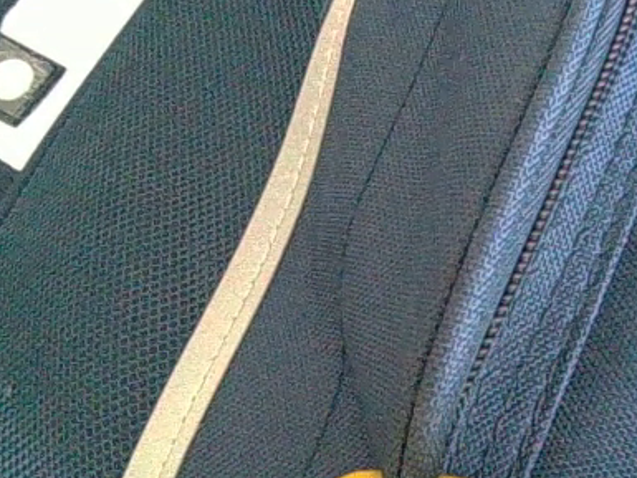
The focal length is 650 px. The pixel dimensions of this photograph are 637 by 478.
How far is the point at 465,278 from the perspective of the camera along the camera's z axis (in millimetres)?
82

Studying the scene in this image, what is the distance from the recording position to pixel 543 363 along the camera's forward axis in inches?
3.51

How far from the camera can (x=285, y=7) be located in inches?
5.91

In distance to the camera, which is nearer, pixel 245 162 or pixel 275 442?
pixel 275 442

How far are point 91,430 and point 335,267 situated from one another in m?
0.058

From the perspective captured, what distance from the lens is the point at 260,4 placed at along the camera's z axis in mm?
153

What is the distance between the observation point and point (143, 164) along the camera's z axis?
147 mm

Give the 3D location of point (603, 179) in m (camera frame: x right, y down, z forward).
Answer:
(0.041, -0.009, 0.089)

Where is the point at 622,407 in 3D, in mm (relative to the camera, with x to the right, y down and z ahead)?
(45, 25, 89)

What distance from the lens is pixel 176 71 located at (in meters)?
0.155

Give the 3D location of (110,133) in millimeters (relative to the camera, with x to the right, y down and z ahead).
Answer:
(-47, -24, 156)

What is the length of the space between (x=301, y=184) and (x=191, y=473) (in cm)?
5.9

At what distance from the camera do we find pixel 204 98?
0.148 meters

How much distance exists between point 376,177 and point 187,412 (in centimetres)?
5.7

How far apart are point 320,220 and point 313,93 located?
0.029 m

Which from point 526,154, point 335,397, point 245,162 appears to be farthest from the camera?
point 245,162

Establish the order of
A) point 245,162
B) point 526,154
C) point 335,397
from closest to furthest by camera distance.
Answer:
point 526,154 → point 335,397 → point 245,162

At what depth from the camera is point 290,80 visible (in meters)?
0.141

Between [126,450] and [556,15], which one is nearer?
[556,15]

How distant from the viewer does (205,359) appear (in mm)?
125

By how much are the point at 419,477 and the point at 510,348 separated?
0.021 meters

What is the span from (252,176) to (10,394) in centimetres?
6.8
